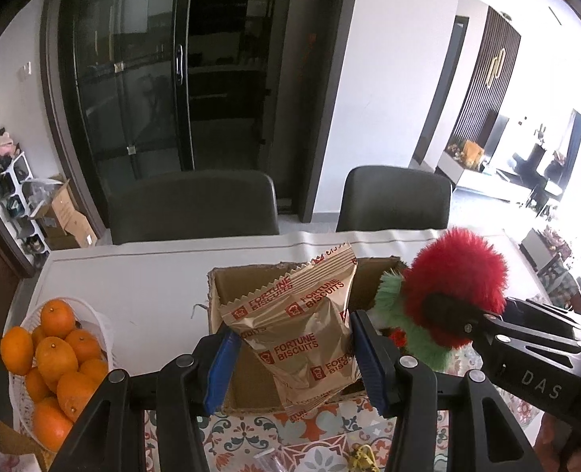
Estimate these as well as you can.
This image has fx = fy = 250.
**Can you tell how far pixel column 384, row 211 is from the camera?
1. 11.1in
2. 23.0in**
2

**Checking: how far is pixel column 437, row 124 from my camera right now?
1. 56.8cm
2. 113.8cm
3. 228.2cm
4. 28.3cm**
3

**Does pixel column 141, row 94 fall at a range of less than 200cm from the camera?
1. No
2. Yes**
2

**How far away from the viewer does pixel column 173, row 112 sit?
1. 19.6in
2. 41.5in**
2

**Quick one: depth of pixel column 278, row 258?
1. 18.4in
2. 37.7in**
1

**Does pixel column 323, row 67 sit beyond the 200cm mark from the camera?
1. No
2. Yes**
1

